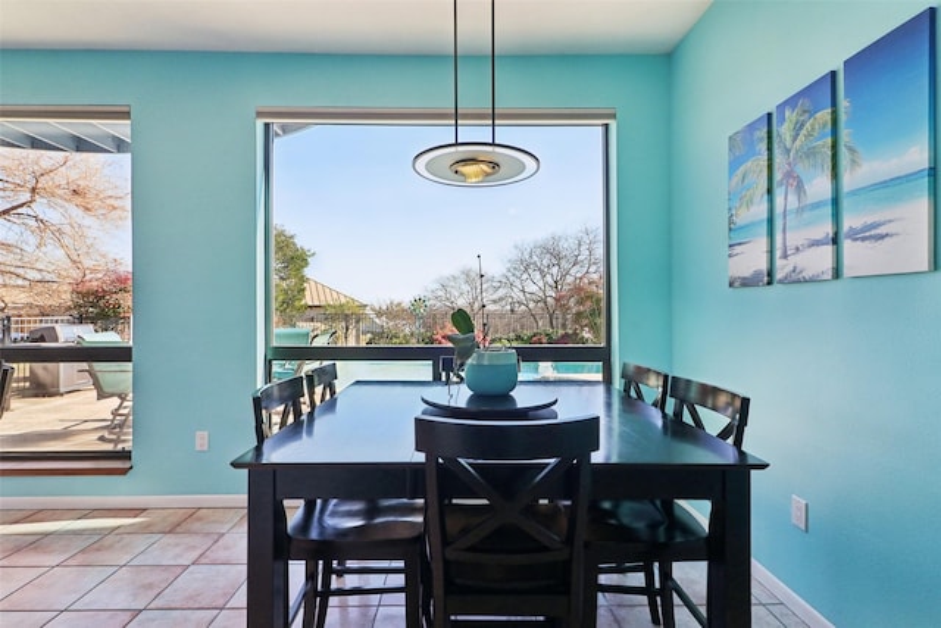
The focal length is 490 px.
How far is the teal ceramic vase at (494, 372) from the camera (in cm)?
185.7
